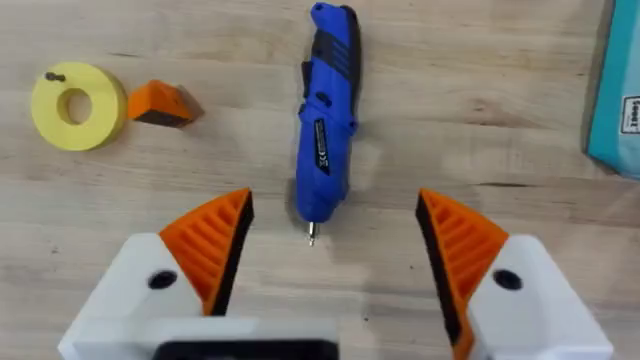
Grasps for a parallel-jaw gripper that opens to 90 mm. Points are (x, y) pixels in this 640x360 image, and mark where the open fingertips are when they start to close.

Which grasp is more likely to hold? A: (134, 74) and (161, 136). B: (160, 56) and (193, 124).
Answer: A

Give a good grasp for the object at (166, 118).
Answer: [[137, 69], [168, 136]]

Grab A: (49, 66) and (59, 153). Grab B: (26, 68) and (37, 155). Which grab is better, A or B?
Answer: A

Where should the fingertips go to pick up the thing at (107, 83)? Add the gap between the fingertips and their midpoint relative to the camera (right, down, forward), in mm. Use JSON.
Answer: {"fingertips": [[81, 105], [89, 54]], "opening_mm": 52, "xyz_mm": [-242, -96, 370]}

